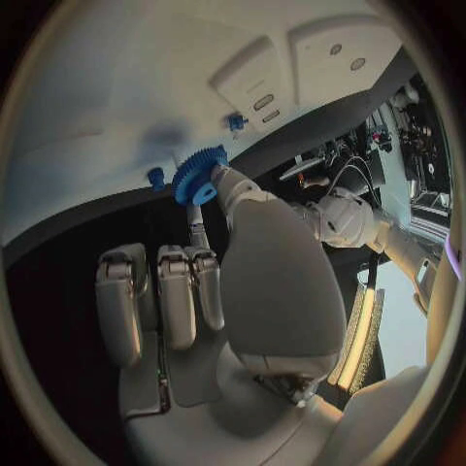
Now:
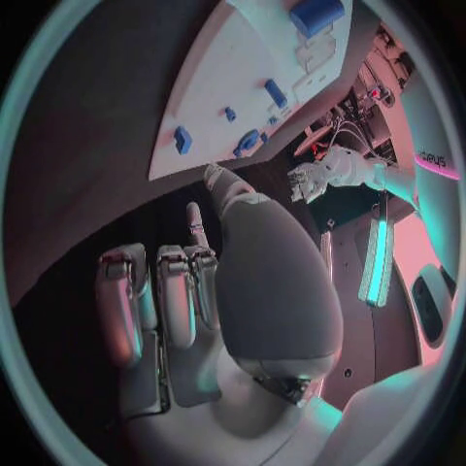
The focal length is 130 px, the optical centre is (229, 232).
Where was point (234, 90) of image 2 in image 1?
out of view
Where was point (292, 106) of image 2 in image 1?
[284, 101]
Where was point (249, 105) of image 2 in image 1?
out of view
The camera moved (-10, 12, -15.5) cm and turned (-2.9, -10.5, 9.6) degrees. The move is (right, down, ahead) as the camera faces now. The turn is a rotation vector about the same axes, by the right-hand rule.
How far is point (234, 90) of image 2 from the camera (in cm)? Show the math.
Same point in image 1: out of view, so can't triangulate
Estimated depth ≈ 12.6 cm
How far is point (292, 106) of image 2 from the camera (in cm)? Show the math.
Same point in image 1: (284, 101)
Lens distortion: too large to triangulate
Estimated depth ≈ 25.3 cm
